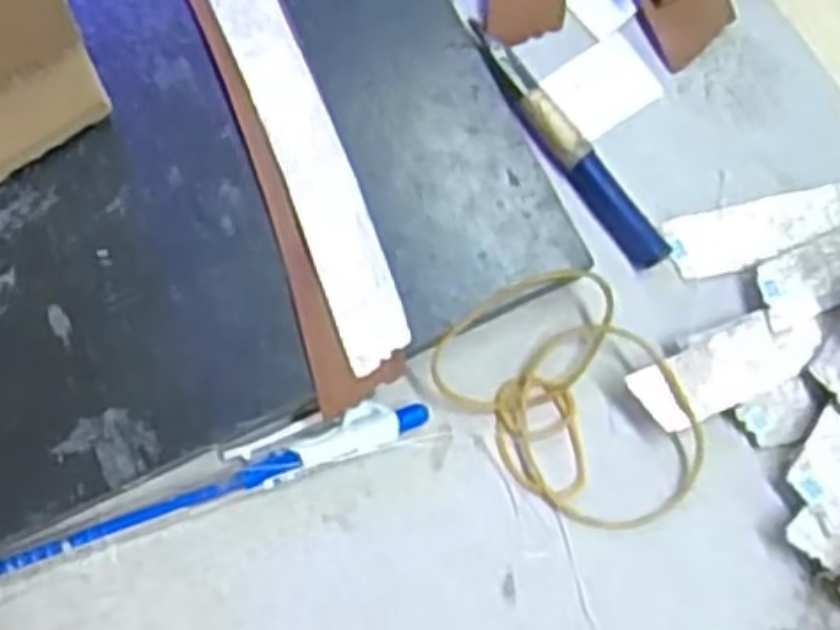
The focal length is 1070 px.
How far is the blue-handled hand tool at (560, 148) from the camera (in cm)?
31.4
